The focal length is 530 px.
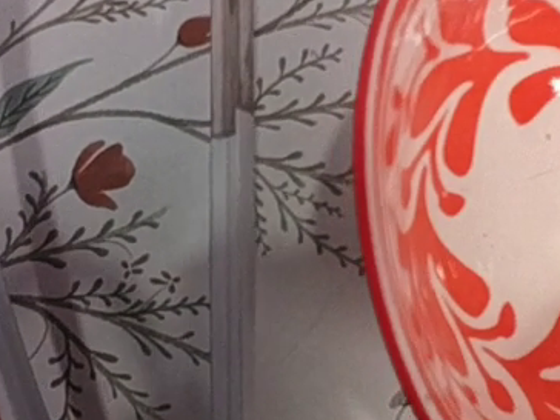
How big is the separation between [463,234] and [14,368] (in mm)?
101

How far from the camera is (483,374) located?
0.088 metres

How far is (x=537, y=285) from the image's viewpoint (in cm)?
10.4

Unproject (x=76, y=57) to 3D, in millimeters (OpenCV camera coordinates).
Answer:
(-50, -38, 120)

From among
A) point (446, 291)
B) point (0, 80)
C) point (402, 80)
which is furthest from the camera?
point (0, 80)

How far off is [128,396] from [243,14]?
0.310ft

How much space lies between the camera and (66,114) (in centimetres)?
11.7

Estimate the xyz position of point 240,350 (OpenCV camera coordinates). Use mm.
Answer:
(-8, 30, 111)

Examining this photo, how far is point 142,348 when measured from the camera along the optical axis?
0.110 m

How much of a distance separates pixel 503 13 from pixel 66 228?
0.104 m

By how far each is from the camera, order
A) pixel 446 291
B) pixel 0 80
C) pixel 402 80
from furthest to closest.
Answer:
pixel 0 80 > pixel 446 291 > pixel 402 80

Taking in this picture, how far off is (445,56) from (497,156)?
1.11 inches

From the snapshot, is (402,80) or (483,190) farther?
(483,190)

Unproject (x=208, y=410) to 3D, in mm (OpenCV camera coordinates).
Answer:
(-15, 44, 109)

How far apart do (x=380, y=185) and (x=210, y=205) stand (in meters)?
0.061

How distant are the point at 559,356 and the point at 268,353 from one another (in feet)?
0.207

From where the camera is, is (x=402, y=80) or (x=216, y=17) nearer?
(x=402, y=80)

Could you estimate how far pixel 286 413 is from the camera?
110 mm

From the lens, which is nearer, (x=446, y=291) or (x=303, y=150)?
(x=446, y=291)

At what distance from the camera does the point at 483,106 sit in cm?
10.2

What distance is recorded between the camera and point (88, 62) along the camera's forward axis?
120 millimetres

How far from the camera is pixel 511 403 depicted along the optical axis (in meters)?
0.085

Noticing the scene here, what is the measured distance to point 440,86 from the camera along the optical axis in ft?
0.304
